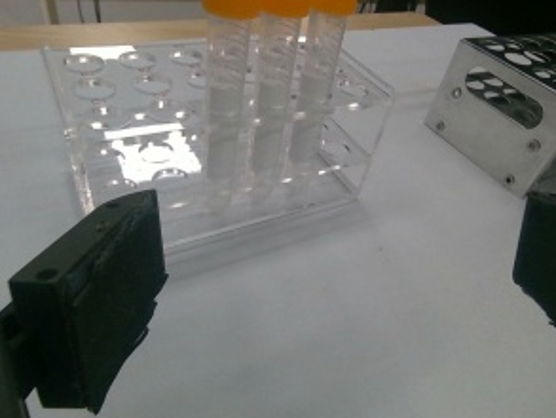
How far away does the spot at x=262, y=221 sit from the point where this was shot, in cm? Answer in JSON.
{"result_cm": 22.9}
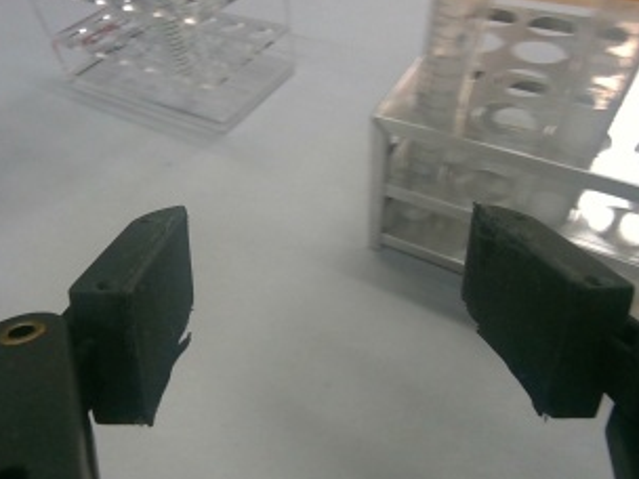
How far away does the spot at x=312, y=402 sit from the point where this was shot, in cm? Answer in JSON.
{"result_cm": 16.9}
